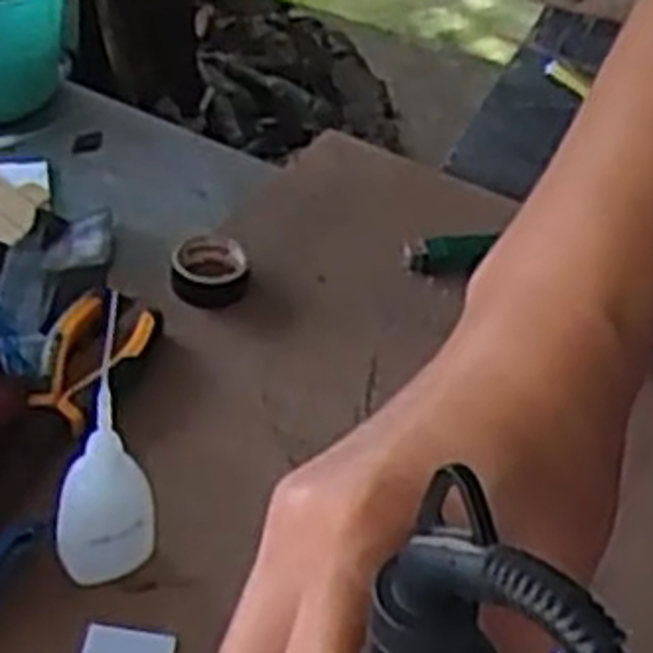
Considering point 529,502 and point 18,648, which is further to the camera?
point 18,648

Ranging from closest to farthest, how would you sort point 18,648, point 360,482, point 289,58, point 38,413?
point 360,482, point 18,648, point 38,413, point 289,58

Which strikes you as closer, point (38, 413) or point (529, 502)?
point (529, 502)

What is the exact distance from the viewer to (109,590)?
58.4 cm

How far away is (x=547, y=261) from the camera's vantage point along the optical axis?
0.362 meters

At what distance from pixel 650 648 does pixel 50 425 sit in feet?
0.980

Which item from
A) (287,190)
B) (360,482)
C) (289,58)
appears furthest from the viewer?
(289,58)

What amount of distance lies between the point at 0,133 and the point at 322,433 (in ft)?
1.127

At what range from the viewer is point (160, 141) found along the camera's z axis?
2.890 ft

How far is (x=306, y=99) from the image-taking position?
203.6 cm

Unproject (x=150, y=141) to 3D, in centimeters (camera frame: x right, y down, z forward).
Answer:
(-11.9, -12.6, 88.4)

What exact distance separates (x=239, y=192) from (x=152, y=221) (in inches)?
2.27

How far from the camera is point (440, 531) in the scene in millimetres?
254

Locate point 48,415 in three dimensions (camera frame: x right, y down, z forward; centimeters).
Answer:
(-13.6, 4.3, 63.2)

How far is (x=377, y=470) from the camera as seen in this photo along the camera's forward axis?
0.322m

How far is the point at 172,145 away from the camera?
874mm

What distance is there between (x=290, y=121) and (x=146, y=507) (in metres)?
1.488

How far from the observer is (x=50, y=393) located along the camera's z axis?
2.113ft

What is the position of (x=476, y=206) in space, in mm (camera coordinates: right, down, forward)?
(95, -76, 832)

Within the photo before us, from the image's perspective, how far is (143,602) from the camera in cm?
58.4

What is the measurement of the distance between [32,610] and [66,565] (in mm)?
24

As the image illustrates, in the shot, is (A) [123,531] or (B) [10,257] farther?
(B) [10,257]

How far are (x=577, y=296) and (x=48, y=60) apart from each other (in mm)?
587
